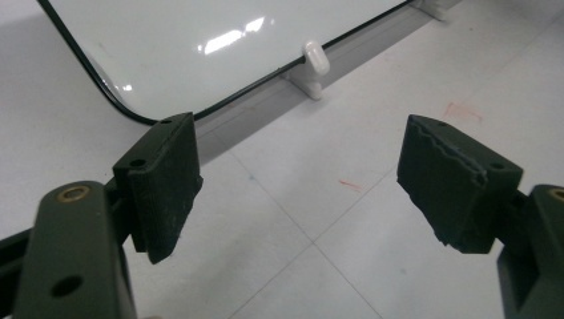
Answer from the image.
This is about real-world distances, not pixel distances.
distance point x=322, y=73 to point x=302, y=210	8.8 centimeters
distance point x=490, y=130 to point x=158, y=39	22.3 centimeters
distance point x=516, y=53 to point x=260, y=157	25.9 centimeters
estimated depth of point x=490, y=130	20.5 centimeters
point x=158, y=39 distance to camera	14.2 centimeters
